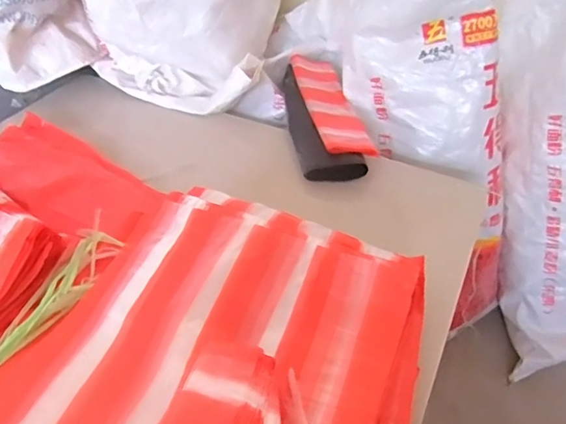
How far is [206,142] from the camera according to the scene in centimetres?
100.3

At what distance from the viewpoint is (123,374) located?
46.9cm

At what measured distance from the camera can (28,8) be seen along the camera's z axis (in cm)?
79.7

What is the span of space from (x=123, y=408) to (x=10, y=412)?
97 millimetres

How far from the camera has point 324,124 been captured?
80.3 centimetres

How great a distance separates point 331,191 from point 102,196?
0.33m

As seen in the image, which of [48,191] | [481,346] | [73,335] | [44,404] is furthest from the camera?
[481,346]

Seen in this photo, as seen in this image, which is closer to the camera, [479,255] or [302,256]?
[302,256]

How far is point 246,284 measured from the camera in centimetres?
51.6

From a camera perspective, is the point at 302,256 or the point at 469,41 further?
the point at 469,41

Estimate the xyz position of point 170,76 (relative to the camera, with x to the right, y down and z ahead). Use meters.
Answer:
(-0.198, -0.238, 0.905)

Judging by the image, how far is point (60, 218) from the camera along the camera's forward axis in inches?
26.04

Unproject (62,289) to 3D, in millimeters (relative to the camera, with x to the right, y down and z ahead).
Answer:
(-236, 83, 554)

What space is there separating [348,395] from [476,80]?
0.54 metres

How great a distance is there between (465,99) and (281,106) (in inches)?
11.91

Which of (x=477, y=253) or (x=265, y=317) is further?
(x=477, y=253)

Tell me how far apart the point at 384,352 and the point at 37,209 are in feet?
1.54

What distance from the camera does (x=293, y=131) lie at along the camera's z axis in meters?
0.83

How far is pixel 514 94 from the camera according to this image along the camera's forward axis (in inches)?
34.53

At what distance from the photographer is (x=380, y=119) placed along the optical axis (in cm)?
85.4

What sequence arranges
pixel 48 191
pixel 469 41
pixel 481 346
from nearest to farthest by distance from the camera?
pixel 48 191
pixel 469 41
pixel 481 346

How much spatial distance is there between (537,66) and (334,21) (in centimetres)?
35.2

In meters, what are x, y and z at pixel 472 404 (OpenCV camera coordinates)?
(0.374, 0.380, 1.019)
